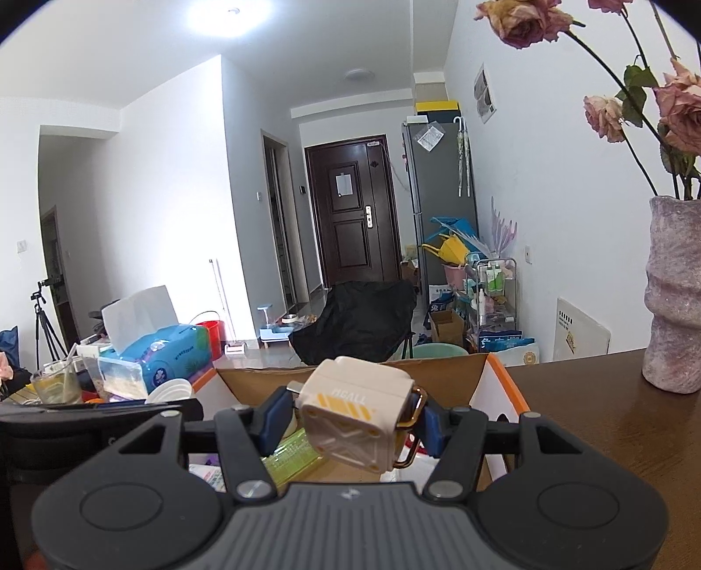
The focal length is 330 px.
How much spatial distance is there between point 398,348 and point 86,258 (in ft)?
12.114

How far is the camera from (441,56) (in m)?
2.343

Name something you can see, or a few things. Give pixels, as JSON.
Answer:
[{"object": "ceiling lamp", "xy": [218, 17]}]

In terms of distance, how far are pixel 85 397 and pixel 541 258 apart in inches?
66.55

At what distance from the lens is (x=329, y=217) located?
4.522 metres

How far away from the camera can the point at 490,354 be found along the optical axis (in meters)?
0.319

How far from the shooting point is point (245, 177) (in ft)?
8.768

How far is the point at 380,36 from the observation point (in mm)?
2167

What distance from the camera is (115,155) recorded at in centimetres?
242.0

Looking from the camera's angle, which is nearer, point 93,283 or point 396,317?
point 396,317

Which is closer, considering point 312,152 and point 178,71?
point 178,71

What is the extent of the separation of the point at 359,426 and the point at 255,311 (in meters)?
2.819

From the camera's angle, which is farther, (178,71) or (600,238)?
(178,71)

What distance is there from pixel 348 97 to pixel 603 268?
4.081m

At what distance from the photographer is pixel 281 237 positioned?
11.768ft

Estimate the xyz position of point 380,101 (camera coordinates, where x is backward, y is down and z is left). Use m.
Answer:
(-3.643, -2.862, -0.382)

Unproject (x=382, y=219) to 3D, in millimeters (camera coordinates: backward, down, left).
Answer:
(-4412, -1355, -419)

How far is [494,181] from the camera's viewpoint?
6.325 ft
